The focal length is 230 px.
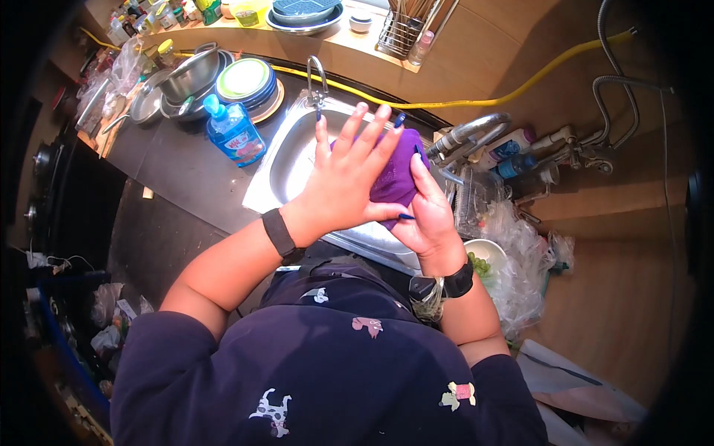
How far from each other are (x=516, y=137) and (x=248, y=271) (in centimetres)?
71.0

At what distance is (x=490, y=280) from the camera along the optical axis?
60.3 cm

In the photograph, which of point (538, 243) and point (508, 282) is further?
point (508, 282)

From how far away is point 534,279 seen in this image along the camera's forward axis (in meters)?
0.569

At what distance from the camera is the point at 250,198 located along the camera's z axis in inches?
24.25

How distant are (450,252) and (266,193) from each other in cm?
53.3

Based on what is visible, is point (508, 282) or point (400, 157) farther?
point (508, 282)

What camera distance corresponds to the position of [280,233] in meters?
0.247

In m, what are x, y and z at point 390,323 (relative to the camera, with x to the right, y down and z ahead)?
(0.043, 0.113, 0.246)

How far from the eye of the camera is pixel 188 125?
1.979 ft

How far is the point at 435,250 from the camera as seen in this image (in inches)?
10.47

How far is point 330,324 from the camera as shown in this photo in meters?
0.219

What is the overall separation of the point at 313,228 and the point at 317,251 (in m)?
0.402

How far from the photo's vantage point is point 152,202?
4.103 ft

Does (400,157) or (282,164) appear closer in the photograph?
(400,157)

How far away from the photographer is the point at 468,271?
0.877ft

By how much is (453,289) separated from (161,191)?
2.790 ft

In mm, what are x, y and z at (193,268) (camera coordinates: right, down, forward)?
(-200, 53, 232)

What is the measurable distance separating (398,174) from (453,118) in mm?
536

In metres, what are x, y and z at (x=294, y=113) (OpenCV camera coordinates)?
(-0.185, -0.354, 0.647)

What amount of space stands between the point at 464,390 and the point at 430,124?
2.508ft
